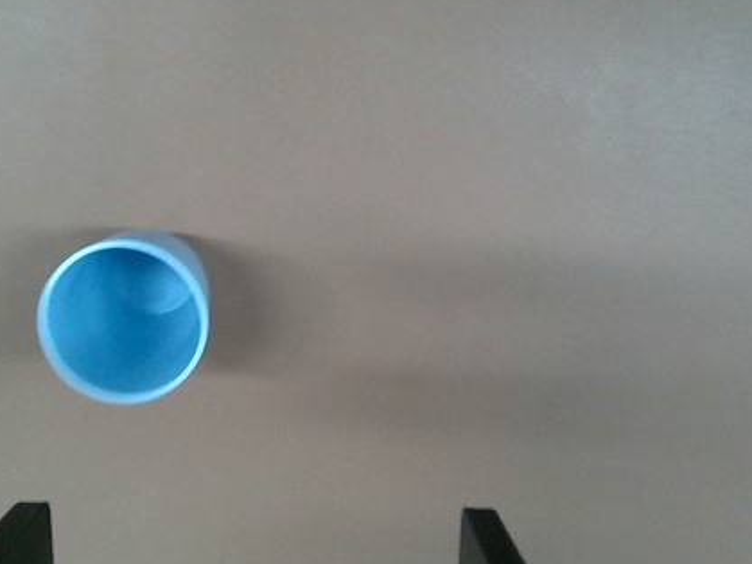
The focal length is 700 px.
Input: how far sideways is the light-blue cup from the tool tip
Tell me briefly.
Output: Just about 9.9 cm left.
Input: How far should I advance the hand so its fingertips are level with the light-blue cup? Tell me briefly.
Output: 25.7 cm ahead.
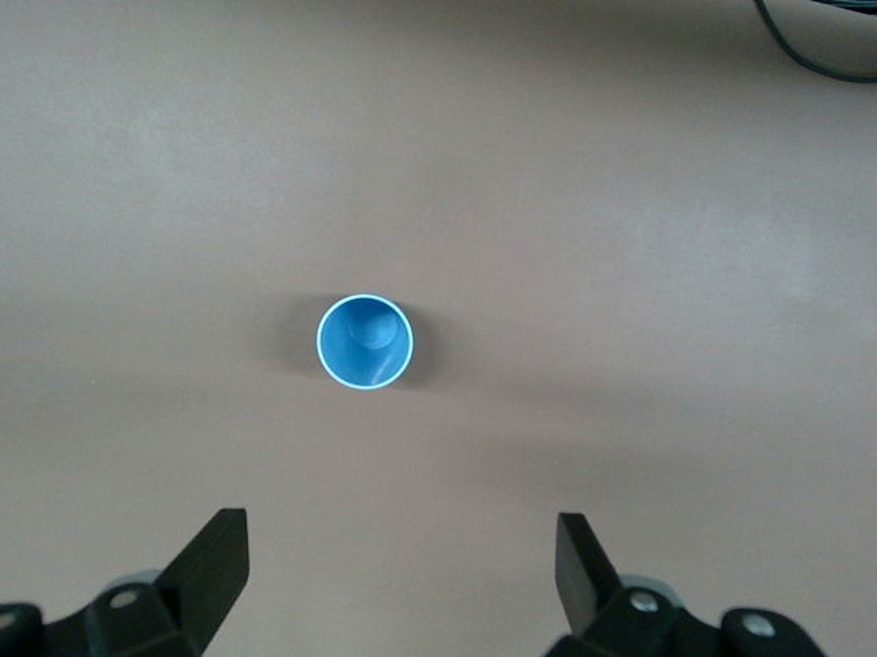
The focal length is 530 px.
Input: how far sideways is the light-blue cup from the tool tip
Tell me briefly.
Output: Just about 6.4 cm left.
Input: How far should I advance the hand so its fingertips are level with the light-blue cup? Tell me briefly.
Output: 37.6 cm ahead.
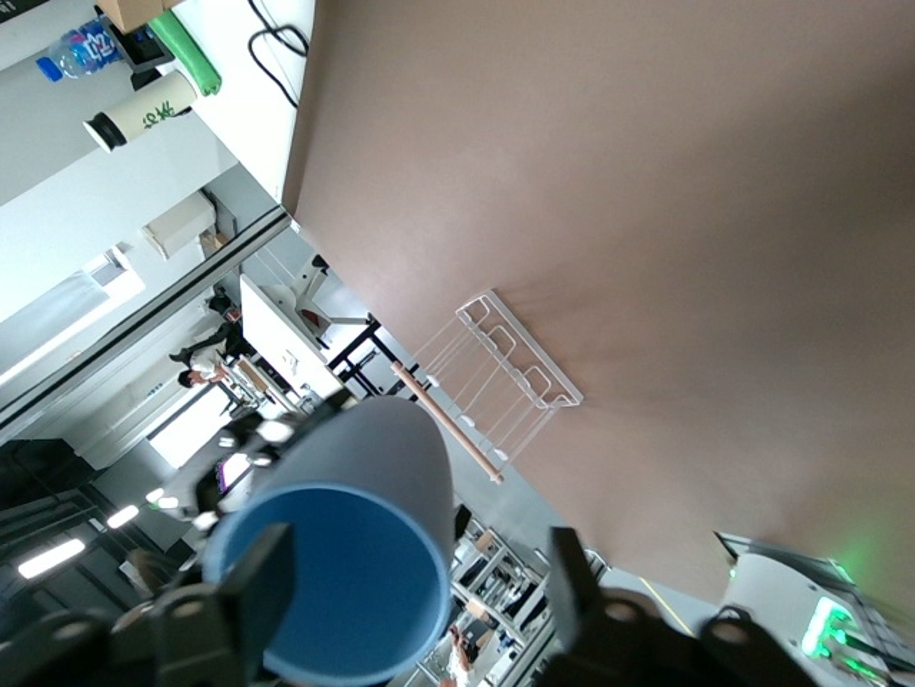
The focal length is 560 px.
Input: how far sideways is the light-blue cup from the tool tip
Tell me briefly.
Output: Just about 2.0 cm left.
Input: How far should I advance the hand so its fingertips are level with the light-blue cup? Tell me briefly.
Output: 1.5 cm ahead.
